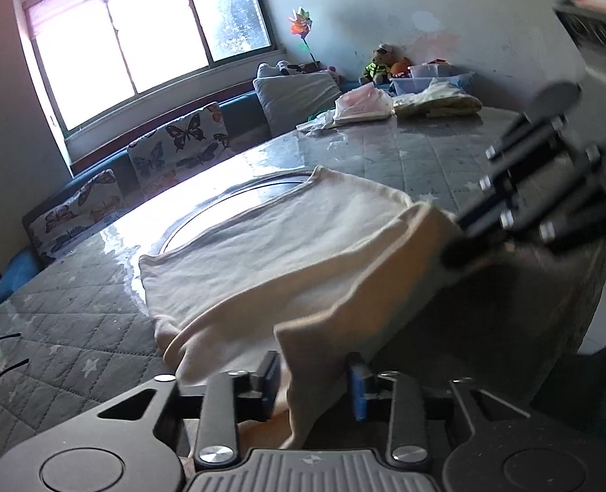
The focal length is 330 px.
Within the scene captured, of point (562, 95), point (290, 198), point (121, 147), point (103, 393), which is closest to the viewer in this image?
point (562, 95)

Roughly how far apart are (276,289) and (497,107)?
182.5cm

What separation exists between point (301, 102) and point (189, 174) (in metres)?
0.839

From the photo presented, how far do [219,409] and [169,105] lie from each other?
272.8 centimetres

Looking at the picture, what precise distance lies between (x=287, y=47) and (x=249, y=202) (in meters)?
2.766

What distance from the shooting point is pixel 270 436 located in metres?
0.147

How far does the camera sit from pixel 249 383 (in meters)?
0.108

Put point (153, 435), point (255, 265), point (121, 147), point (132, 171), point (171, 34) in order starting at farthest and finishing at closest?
1. point (171, 34)
2. point (121, 147)
3. point (132, 171)
4. point (255, 265)
5. point (153, 435)

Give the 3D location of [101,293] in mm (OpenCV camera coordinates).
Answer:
(-259, 55, 364)

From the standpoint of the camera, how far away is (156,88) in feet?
7.599

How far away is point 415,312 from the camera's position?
0.191 metres

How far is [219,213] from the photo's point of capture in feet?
1.510

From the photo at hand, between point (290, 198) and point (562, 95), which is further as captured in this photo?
point (290, 198)

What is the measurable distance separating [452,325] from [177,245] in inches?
13.64

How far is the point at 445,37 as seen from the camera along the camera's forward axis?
1477 millimetres

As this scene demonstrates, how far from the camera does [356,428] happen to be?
0.152 meters

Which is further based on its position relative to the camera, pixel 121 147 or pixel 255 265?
pixel 121 147

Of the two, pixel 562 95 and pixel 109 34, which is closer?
pixel 562 95

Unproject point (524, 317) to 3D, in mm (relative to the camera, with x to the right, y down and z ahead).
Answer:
(144, 43, 177)

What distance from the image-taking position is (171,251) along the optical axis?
38.9cm

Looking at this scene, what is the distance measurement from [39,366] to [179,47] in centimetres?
286.4

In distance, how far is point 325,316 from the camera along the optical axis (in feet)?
0.481

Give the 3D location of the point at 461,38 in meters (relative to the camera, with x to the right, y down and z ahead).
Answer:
(0.844, -1.165, 1.404)
